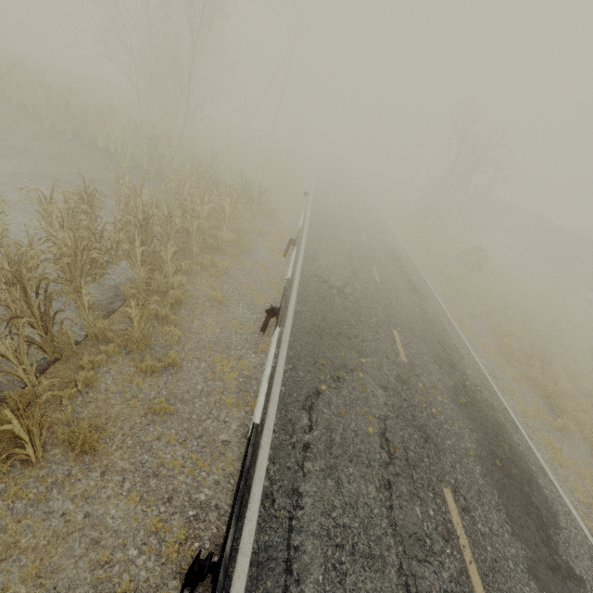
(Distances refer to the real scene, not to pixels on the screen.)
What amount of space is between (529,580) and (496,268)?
26.4 m

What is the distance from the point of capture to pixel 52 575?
3.25 m

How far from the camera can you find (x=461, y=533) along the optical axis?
5.11 meters

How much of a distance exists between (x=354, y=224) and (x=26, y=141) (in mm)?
16955

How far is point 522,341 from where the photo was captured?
1467cm

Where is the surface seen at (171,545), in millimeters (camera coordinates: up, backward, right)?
(-3096, -3689, -1551)

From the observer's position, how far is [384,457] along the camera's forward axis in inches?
228

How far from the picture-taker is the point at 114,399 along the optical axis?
5012 mm

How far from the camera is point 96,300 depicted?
6.99m

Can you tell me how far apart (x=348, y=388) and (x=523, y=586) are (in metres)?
4.14

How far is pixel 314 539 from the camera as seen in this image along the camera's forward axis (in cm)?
427

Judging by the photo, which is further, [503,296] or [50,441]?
[503,296]

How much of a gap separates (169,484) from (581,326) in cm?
2751

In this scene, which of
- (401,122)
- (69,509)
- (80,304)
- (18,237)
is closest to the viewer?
(69,509)

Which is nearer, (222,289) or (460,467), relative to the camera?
(460,467)

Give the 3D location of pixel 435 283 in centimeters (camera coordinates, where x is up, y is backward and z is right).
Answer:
(76, -1672, 786)

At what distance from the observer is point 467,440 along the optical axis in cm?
706

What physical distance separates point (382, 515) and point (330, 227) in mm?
14594

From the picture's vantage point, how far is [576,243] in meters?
30.5

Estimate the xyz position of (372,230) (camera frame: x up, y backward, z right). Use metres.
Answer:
(4.57, -20.44, 5.21)

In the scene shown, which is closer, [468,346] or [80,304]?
[80,304]

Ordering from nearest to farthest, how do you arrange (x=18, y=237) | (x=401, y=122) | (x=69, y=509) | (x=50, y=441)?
(x=69, y=509) < (x=50, y=441) < (x=18, y=237) < (x=401, y=122)
